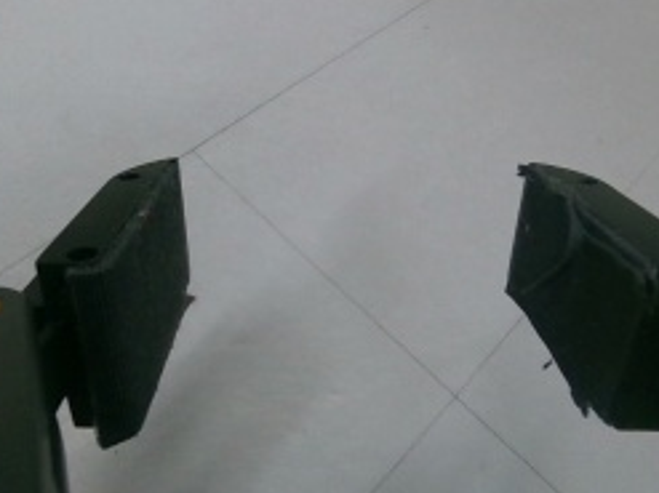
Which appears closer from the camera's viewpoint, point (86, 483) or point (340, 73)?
point (86, 483)

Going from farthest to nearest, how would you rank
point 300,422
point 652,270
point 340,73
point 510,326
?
point 340,73 → point 510,326 → point 300,422 → point 652,270

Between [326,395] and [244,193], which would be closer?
[326,395]

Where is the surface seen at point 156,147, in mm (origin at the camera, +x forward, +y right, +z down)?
(154, -47, -26)

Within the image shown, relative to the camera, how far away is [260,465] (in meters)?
0.119

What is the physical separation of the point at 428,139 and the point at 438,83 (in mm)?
24

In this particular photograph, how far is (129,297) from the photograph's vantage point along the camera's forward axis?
8.3 cm

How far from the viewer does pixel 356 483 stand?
0.120 metres

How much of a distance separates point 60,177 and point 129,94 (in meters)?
0.033

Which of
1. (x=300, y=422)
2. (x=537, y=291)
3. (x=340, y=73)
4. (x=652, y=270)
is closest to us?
(x=652, y=270)

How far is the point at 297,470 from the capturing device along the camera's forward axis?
0.119 meters

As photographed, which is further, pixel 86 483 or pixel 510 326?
pixel 510 326

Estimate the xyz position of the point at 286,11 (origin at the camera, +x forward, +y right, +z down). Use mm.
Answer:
(190, -14, -77)

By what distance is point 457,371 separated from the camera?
0.448 ft

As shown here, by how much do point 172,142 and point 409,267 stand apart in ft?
0.235

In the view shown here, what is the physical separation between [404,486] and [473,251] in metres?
0.063

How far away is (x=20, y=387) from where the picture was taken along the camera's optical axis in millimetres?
62

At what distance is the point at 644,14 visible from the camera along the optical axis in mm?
221

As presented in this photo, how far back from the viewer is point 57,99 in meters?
0.157

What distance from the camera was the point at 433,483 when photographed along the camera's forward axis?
12.2cm

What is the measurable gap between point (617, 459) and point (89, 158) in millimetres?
148

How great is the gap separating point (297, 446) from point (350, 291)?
0.039m

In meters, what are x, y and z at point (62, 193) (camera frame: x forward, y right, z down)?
(0.143, -0.067, -0.013)
